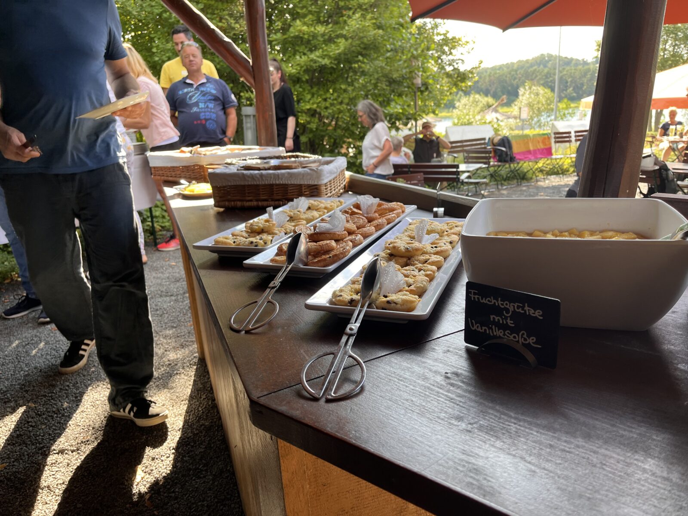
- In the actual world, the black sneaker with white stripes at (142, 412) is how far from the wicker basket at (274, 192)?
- Approx. 0.80 meters.
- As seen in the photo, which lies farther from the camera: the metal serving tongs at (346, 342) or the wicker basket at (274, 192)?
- The wicker basket.
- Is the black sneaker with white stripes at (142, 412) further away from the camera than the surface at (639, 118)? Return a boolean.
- True
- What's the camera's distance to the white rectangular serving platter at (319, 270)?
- Approx. 1.31 meters.
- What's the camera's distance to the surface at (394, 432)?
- Approx. 0.89 meters.
